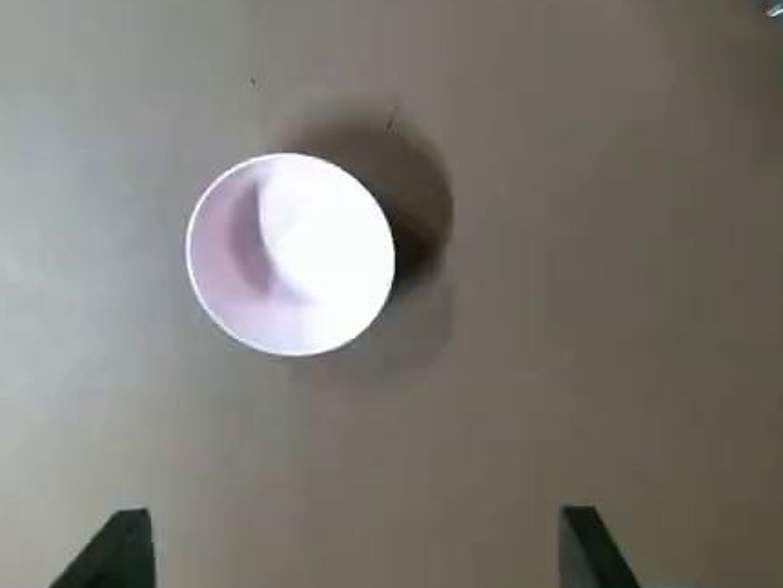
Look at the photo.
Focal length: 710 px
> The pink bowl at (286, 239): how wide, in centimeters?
13.0 centimeters
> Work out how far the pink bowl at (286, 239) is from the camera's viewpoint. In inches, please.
18.4 inches
